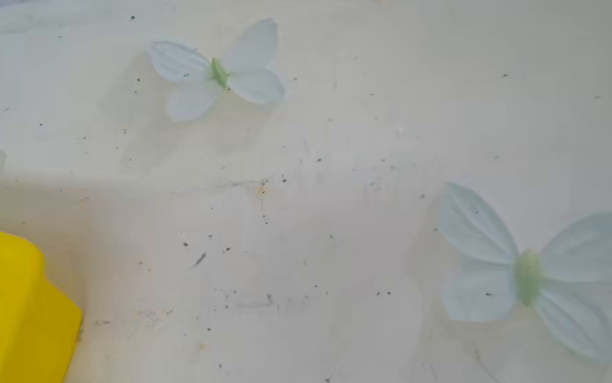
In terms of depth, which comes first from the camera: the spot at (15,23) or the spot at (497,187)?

spot at (497,187)

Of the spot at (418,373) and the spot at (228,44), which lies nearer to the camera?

spot at (418,373)

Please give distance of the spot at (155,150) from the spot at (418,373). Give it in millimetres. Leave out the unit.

214

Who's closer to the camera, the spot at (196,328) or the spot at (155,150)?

spot at (196,328)

